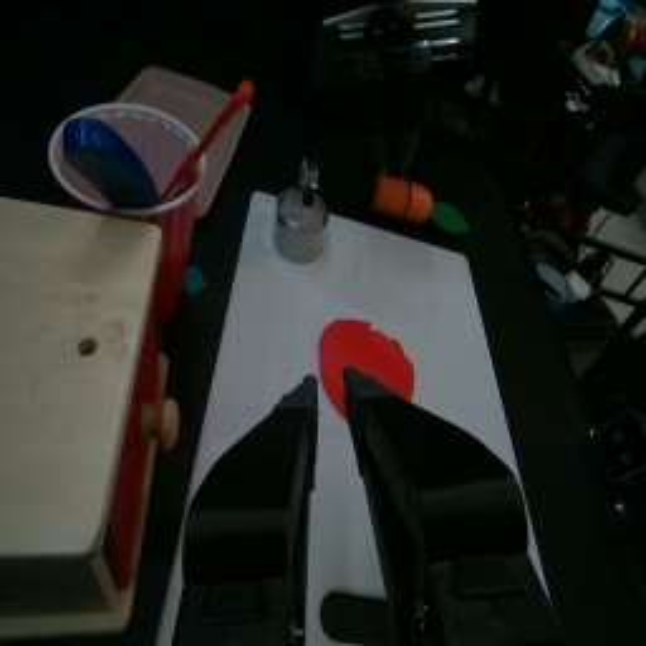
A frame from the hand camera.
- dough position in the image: (372, 354)
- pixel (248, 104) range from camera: 55 centimeters
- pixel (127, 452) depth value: 21 centimeters
